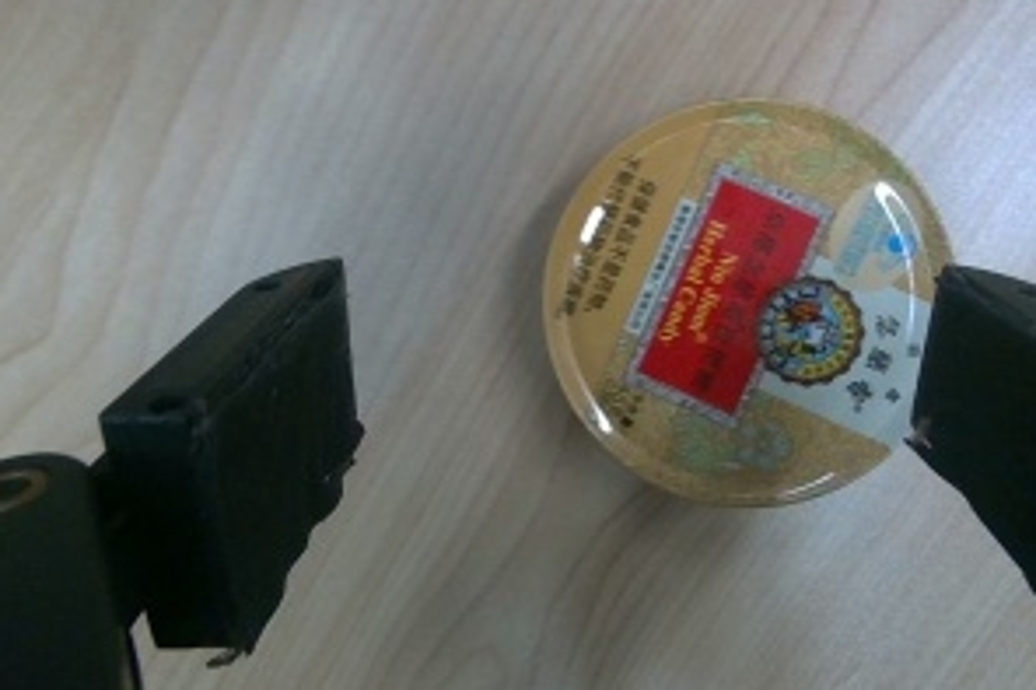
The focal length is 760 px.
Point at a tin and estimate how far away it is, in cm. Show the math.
Pixel: (750, 299)
Endpoints: (690, 496), (788, 101)
Size in the image = sqrt((788 - 690)**2 + (496 - 101)**2) = 407 px
True size ~ 6.9 cm
Distance = focal length * true size / size in the image = 760 * 6.9 / 407 = 12.9 cm
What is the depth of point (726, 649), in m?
0.153
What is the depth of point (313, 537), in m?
0.160
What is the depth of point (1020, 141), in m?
0.147
